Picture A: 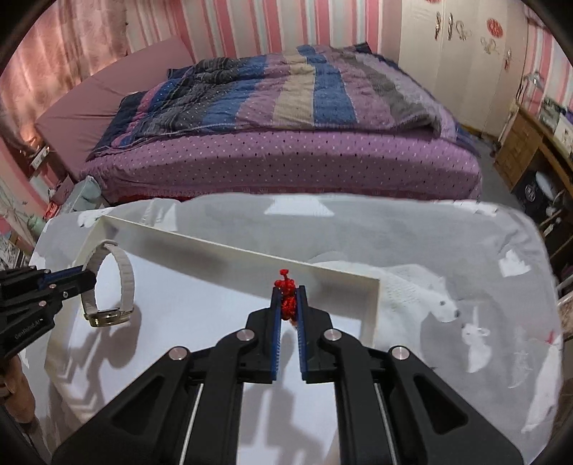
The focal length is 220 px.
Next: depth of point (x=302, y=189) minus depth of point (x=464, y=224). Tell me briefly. by 67.5 centimeters
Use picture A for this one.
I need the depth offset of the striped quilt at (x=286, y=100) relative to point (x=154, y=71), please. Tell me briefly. Estimated -51.4 centimeters.
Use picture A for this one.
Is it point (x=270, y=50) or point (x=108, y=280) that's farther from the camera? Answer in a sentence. That would be point (x=270, y=50).
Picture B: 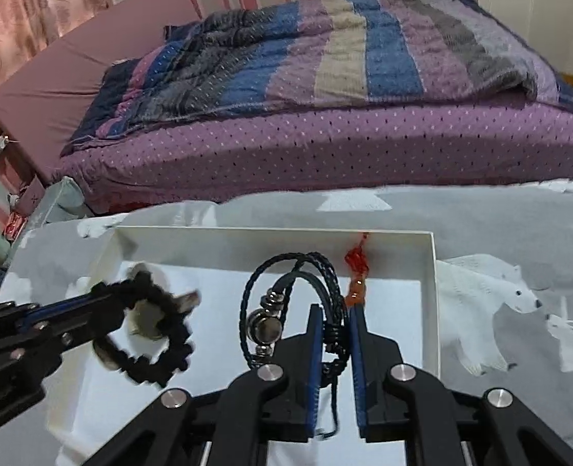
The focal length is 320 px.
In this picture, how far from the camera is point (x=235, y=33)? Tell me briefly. Looks like 132.9 centimeters.
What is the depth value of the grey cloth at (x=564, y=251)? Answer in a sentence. It's about 20.3 centimeters away.
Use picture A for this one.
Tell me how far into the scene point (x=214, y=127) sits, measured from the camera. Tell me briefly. About 80.8 centimeters from the camera.
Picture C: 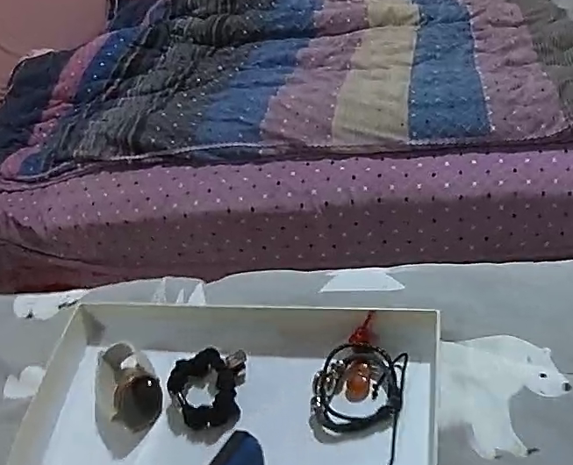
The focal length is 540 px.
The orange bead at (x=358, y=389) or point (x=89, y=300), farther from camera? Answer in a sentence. I think point (x=89, y=300).
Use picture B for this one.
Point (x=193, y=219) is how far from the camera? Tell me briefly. 33.4 centimeters, roughly.
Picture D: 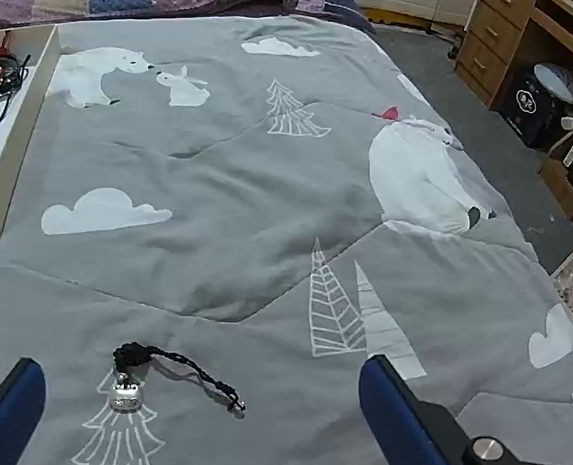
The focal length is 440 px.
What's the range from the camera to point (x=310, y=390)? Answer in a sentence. It's roughly 21.0 centimeters from the lens.
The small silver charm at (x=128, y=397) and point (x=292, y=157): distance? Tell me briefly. About 19.9 centimeters, straight-line.
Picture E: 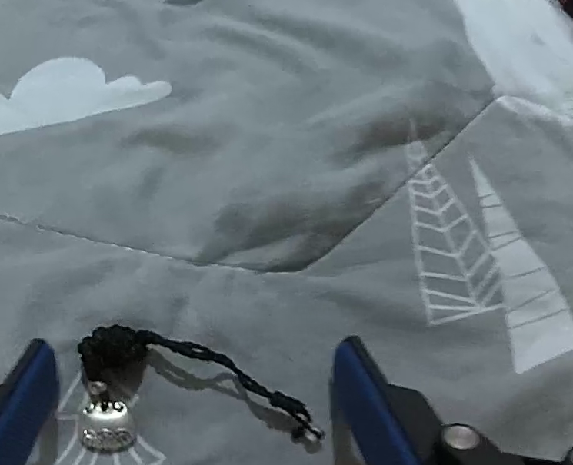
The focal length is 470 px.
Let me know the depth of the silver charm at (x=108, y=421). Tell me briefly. 11.1 centimeters, roughly.
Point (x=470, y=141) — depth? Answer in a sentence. It's 17.7 centimeters away.
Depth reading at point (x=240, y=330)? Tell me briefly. Around 13.0 centimeters.
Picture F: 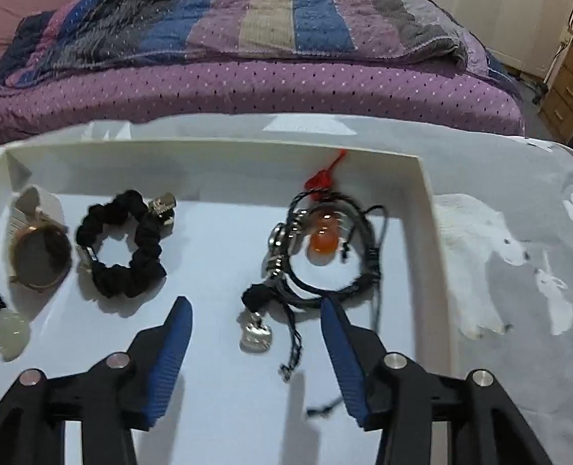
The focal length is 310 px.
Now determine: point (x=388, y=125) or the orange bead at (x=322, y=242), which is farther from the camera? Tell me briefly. point (x=388, y=125)
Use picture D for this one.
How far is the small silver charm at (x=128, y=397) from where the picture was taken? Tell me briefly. Estimated at 18.7 centimeters.
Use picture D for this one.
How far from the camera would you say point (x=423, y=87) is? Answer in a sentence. The camera is 202.5 centimeters from point (x=423, y=87).
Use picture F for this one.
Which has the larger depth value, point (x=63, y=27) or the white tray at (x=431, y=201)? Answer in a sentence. It's point (x=63, y=27).
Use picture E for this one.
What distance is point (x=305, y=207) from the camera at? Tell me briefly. About 15.0 centimeters.
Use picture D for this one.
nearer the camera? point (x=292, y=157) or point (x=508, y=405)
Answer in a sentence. Point (x=508, y=405) is nearer.
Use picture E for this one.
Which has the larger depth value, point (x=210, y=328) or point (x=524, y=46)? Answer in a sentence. Point (x=524, y=46) is deeper.
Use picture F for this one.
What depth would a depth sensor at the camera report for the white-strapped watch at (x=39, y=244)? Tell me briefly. Looks like 13.8 centimeters.
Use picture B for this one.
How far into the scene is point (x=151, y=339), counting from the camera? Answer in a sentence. Its depth is about 26.3 centimeters.
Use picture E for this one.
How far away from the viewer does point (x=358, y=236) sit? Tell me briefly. 15.0 centimeters or so.
